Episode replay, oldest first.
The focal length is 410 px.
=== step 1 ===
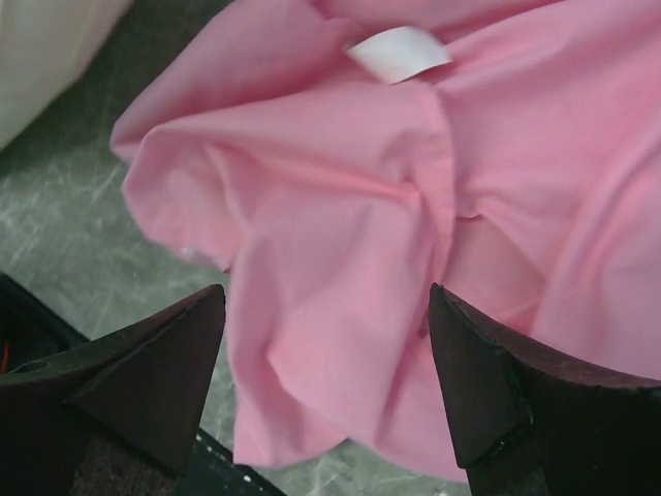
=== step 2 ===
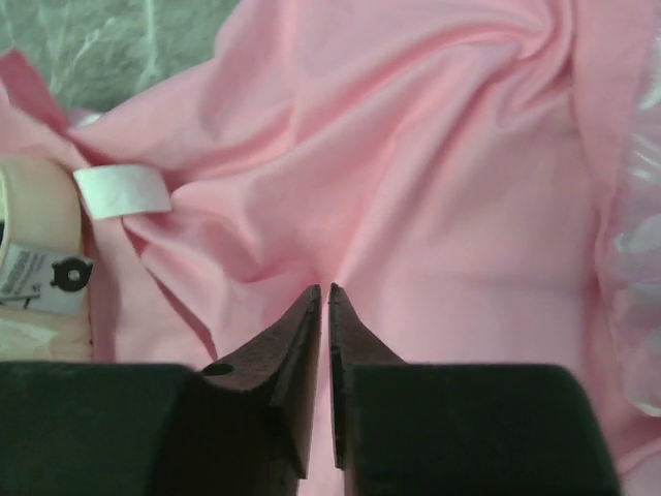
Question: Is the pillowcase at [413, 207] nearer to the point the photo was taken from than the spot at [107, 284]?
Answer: Yes

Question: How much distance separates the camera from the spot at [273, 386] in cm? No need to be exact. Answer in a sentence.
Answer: The depth is 6cm.

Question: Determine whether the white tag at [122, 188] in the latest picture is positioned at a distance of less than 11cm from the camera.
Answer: No

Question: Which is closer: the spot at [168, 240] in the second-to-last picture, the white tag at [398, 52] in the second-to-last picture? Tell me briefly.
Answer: The white tag at [398, 52] in the second-to-last picture.

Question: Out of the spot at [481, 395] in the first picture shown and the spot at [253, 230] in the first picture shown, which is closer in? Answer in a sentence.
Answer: The spot at [481, 395] in the first picture shown is closer to the camera.

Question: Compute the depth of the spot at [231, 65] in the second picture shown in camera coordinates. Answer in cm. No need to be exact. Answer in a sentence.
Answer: That's 23cm.

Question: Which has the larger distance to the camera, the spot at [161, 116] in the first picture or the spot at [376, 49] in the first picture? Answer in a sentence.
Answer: It would be the spot at [161, 116] in the first picture.

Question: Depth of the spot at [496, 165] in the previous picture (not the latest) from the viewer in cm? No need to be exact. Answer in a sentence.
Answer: The camera is 23cm from the spot at [496, 165] in the previous picture (not the latest).

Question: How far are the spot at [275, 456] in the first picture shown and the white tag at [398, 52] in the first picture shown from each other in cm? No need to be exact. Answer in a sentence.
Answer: That's roughly 25cm.

